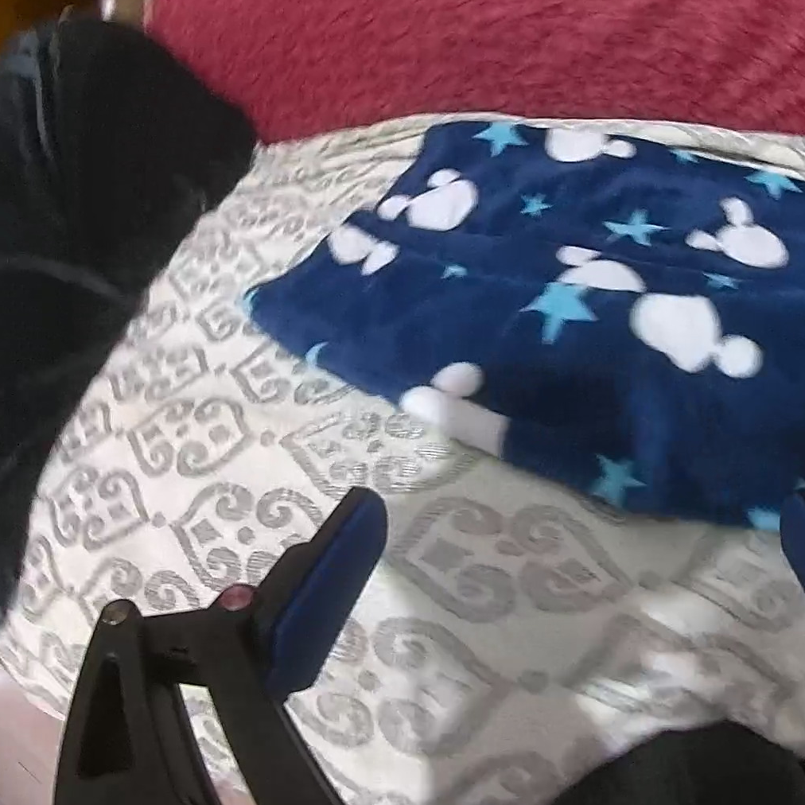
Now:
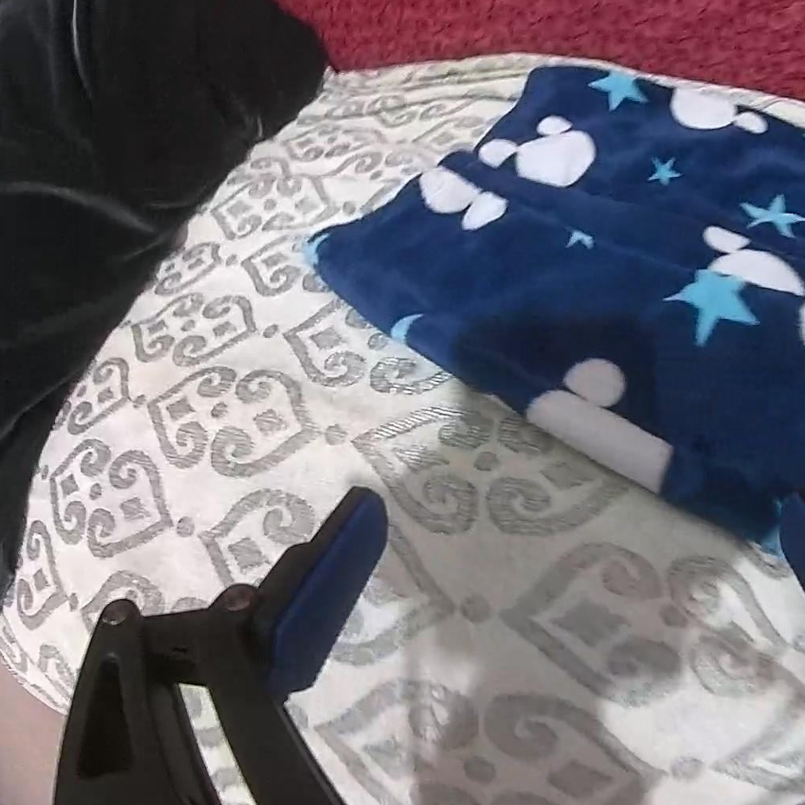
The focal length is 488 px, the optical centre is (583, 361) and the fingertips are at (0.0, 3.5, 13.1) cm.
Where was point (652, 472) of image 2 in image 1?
[499, 443]
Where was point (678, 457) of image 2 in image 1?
[522, 430]
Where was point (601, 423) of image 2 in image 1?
[460, 410]
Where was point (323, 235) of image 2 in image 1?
[255, 289]
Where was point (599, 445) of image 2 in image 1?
[457, 426]
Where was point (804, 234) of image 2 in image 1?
[661, 240]
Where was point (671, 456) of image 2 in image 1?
[516, 430]
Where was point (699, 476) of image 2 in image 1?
[542, 444]
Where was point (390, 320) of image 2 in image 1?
[305, 349]
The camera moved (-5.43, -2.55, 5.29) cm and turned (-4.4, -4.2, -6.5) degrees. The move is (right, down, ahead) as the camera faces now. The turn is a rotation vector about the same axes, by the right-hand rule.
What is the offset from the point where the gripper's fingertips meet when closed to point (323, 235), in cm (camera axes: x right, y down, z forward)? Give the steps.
In image 1: (255, 289)
Lens distortion: too large to triangulate
Depth by eye ≈ 24.2 cm
Right of the camera ≈ -14.8 cm
Down from the camera ≈ -7.2 cm
Offset = (right, down, depth) − fingertips = (-14.8, -7.2, 24.2) − (0.0, 3.5, 13.1) = (-14.8, -10.7, 11.1) cm
Would the fingertips close on that exact spot? no
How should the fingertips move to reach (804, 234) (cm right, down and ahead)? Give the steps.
In image 1: (661, 240)
Lens distortion: too large to triangulate
Depth by eye ≈ 30.8 cm
Right of the camera ≈ 15.4 cm
Down from the camera ≈ -8.9 cm
Offset = (right, down, depth) − fingertips = (15.4, -8.9, 30.8) − (0.0, 3.5, 13.1) = (15.4, -12.4, 17.7) cm
Would the fingertips close on that exact spot? no
